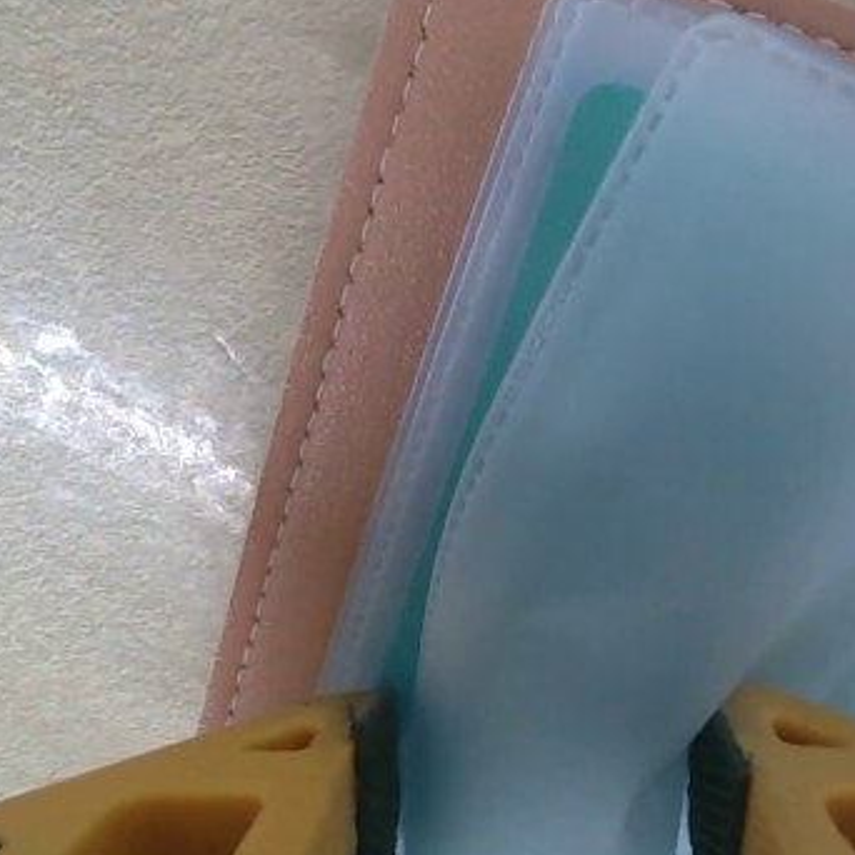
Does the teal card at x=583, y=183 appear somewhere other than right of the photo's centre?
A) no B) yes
A) no
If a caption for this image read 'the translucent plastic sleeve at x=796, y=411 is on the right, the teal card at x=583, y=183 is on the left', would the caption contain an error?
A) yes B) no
B) no
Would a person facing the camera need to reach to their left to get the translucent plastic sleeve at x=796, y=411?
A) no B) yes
B) yes
